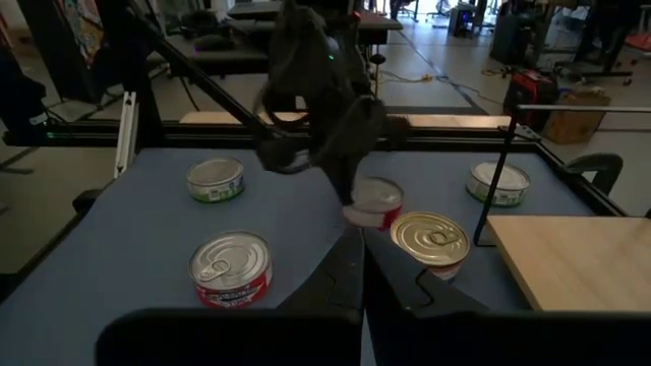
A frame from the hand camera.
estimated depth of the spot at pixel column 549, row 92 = 2.94m
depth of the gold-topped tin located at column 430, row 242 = 0.37m
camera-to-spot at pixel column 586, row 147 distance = 2.80m
